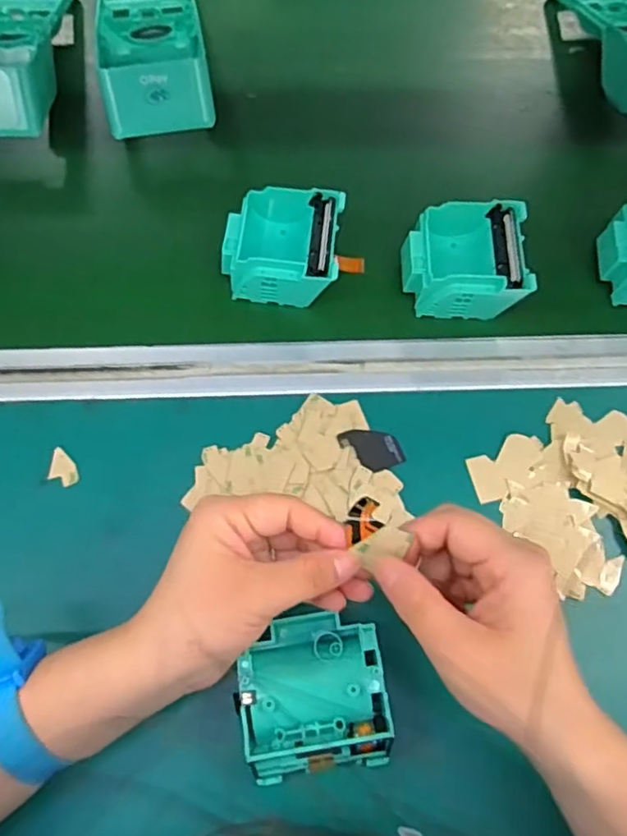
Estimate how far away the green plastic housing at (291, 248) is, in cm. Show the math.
Endpoints: (221, 256), (337, 256)
Actual size ~ 8.2 cm
Apparent size = 337 - 221 = 116 px
Focal length ~ 610 px
Depth = focal length * actual size / apparent size = 610 * 8.2 / 116 = 43.1 cm
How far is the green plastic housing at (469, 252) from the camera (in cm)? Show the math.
Endpoints: (400, 278), (536, 278)
Actual size ~ 9.5 cm
Apparent size = 536 - 400 = 136 px
Depth = focal length * actual size / apparent size = 610 * 9.5 / 136 = 42.6 cm
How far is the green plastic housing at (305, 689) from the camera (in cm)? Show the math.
Endpoints: (296, 616), (324, 769)
Actual size ~ 8.2 cm
Apparent size = sqrt((324 - 296)**2 + (769 - 616)**2) = 156 px
Depth = focal length * actual size / apparent size = 610 * 8.2 / 156 = 32.1 cm
